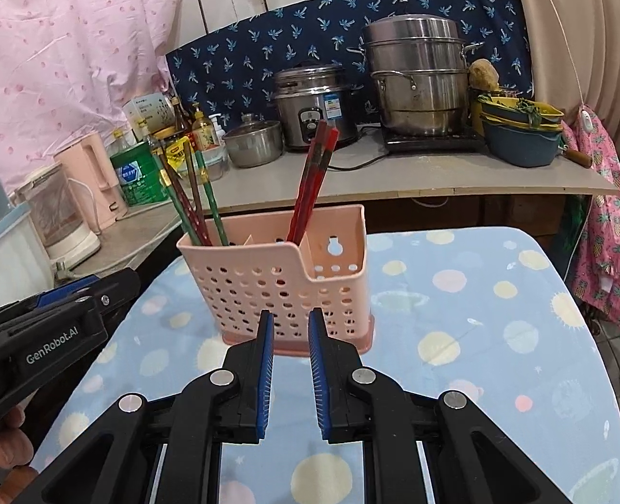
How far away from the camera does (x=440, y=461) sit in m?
0.055

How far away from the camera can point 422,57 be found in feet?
1.843

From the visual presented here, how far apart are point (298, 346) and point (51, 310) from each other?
26.6 centimetres

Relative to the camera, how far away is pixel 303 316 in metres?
0.290

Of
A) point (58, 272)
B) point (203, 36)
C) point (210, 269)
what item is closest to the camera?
point (210, 269)

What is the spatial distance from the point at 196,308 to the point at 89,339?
34.5cm

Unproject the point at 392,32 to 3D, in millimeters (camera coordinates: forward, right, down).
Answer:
(555, 208, -524)

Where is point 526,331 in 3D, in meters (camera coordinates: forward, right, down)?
(0.267, 0.249, 0.091)

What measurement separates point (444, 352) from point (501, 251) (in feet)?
0.701

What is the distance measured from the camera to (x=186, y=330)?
1.262 ft

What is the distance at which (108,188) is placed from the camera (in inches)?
23.57

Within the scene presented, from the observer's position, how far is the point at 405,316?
0.336 meters

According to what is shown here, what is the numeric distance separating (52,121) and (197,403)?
92.6 cm

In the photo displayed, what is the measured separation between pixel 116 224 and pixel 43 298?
62.4cm

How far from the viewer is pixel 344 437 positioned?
0.066 m

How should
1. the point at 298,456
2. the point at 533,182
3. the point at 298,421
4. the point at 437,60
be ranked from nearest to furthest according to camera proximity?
the point at 298,456
the point at 298,421
the point at 533,182
the point at 437,60

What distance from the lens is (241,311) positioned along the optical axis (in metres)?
0.314

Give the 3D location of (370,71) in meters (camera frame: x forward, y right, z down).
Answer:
(0.697, 0.173, -0.491)

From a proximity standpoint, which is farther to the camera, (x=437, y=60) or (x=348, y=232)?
(x=437, y=60)

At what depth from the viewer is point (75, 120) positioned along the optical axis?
2.040 ft

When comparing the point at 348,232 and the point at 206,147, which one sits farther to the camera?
the point at 206,147

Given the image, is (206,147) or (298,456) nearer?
(298,456)

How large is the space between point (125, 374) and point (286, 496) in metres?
0.269
